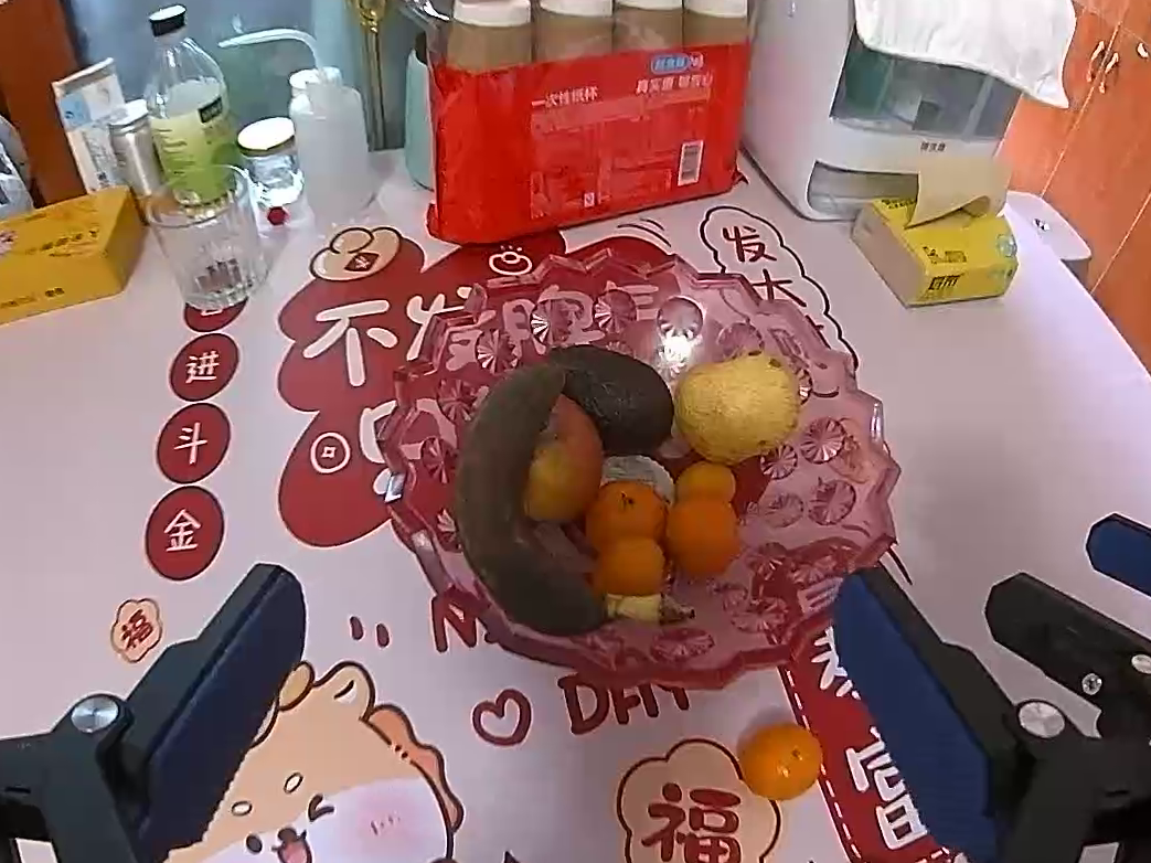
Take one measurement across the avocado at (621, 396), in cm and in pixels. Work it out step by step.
Actual span ≈ 7.1 cm
Opposite edges: (587, 345), (655, 448)
Span in pixels = √((655 - 587)² + (448 - 345)²) = 123 px
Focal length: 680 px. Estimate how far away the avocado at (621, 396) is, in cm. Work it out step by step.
Distance = focal length · actual span / span in pixels = 680 · 7.1 / 123 = 39.3 cm
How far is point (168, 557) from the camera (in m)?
0.347
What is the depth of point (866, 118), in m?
0.505
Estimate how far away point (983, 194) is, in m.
0.499
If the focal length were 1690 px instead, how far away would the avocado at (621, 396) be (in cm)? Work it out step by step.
Distance = focal length · actual span / span in pixels = 1690 · 7.1 / 123 = 97.6 cm
